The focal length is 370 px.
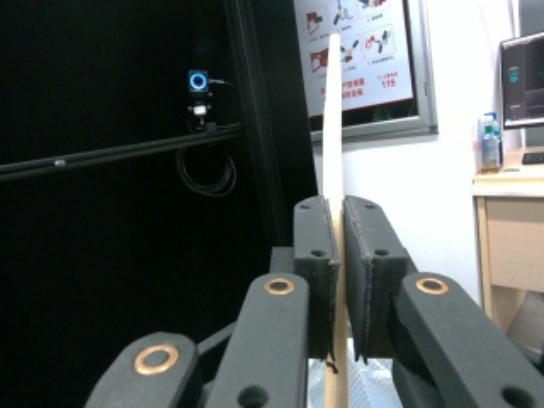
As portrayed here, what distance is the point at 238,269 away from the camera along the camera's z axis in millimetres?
1597

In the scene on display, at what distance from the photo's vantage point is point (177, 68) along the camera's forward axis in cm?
135.5

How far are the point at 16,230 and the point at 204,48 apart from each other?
0.87m

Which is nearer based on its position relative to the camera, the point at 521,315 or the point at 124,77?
the point at 124,77

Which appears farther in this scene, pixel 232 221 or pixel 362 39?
pixel 232 221

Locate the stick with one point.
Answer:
(332, 119)

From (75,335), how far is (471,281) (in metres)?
1.37

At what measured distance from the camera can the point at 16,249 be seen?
3.512 feet

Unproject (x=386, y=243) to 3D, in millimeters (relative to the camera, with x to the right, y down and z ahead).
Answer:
(25, 9, 79)

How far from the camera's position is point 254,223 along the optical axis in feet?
5.34

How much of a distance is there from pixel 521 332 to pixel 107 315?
160.5 cm

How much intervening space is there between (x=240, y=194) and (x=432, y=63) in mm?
885

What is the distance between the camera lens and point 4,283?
1.06m

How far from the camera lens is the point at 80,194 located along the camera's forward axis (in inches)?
45.93

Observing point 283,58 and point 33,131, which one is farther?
point 283,58

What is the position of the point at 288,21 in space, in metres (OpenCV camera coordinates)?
(0.064, -0.698, 1.406)

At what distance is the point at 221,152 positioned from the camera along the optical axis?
151.0cm

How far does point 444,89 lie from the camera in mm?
1213
